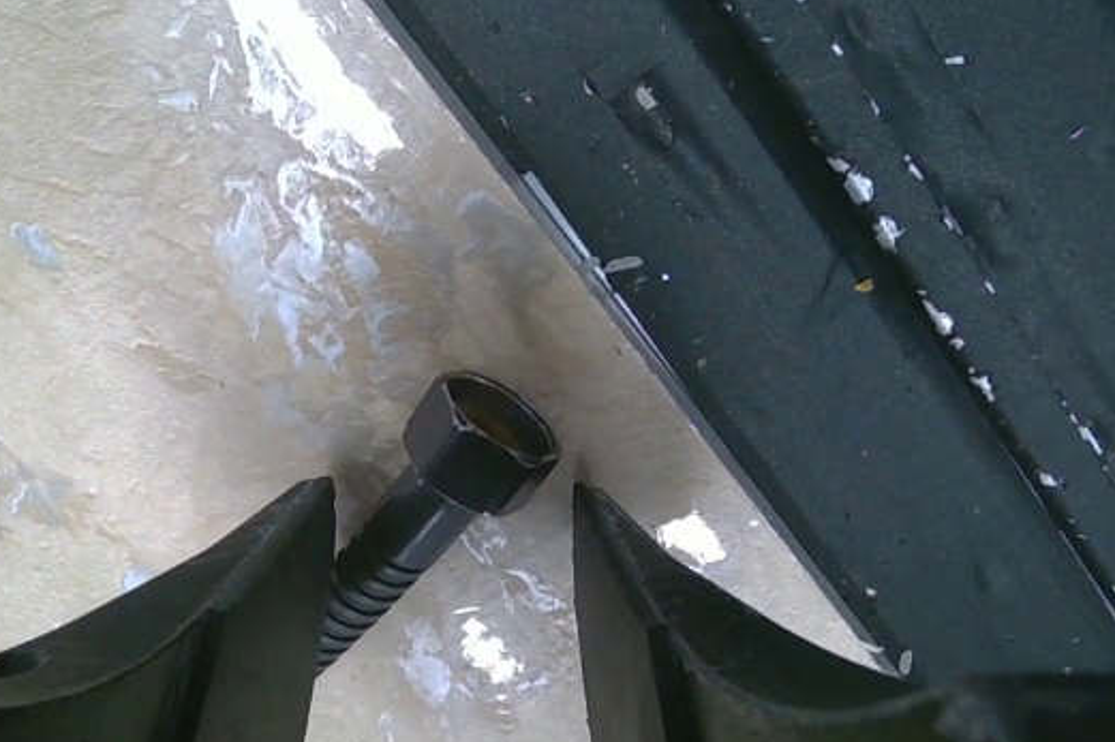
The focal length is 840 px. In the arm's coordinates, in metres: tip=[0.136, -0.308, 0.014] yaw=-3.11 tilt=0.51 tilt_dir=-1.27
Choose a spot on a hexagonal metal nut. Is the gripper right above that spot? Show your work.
Hexagonal metal nut: pixel (476, 443)
Spot straight below the gripper: (451, 503)
Error right in the image ≈ 0.007 m
Error up in the image ≈ 0.019 m
Image right, in the arm's axes = (cos(yaw), sin(yaw)) = (cos(-3.11), sin(-3.11)) = (-1.000, -0.032)
Image up, in the arm's axes = (-sin(yaw), cos(yaw)) = (0.032, -1.000)
Move = error right * image right + error up * image up = 0.007 * (-1.000, -0.032) + 0.019 * (0.032, -1.000) = (-0.006, -0.019) m
New position = tip + move = (0.136, -0.308) + (-0.006, -0.019) = (0.130, -0.327) m
Distance to move = sqrt((-0.006)^2 + (-0.019)^2) = 0.01992 m
Lined up (within 0.02 m)? 0.01992 < 0.02, so yes
